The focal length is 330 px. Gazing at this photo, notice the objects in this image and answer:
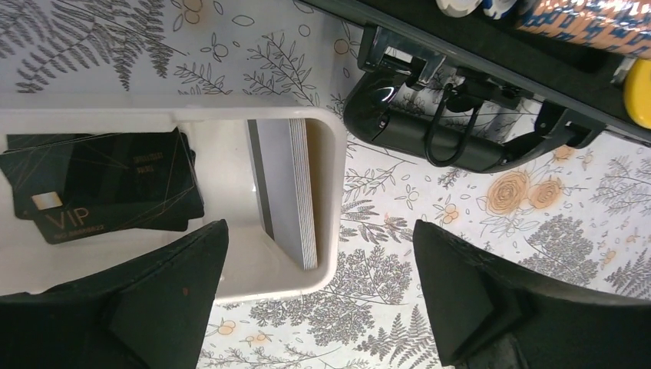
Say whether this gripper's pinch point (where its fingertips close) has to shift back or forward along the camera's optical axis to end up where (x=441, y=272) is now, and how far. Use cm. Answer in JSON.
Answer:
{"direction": "back", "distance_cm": 3.4}

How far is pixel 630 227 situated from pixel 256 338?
1.228 feet

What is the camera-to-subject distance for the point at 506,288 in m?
0.076

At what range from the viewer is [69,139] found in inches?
6.42

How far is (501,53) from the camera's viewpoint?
0.152 meters

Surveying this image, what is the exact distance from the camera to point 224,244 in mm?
140

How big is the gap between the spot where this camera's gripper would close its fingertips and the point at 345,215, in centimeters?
8.6

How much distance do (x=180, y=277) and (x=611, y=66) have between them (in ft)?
0.740

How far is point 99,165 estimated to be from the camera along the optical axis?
0.171 metres

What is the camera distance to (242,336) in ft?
0.849

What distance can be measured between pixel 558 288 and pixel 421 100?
6.12 inches

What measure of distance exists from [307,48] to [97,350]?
162 millimetres

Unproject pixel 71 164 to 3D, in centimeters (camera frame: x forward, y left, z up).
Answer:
(16.7, 13.1, 1.2)

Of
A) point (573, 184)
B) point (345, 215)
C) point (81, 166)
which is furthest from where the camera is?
point (573, 184)

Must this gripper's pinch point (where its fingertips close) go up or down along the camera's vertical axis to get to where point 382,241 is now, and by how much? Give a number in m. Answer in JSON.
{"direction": "down", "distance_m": 0.022}

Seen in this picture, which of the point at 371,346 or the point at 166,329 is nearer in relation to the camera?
the point at 166,329

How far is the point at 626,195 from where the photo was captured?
0.304 meters

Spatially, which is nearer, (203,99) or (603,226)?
(203,99)

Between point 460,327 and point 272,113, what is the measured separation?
9.9 cm

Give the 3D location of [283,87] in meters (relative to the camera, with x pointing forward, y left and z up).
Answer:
(0.185, 0.024, 0.057)

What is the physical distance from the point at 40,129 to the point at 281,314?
19.8cm

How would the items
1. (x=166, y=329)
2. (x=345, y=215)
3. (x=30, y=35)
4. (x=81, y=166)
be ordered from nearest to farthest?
(x=166, y=329) < (x=30, y=35) < (x=81, y=166) < (x=345, y=215)

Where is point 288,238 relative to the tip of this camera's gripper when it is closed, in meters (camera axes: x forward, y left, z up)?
(0.034, 0.019, -0.009)

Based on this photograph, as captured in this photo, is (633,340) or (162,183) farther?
(162,183)

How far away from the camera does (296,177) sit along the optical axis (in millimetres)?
154

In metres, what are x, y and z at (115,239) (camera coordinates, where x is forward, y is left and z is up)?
(0.192, 0.124, -0.030)

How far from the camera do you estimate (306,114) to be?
0.442 ft
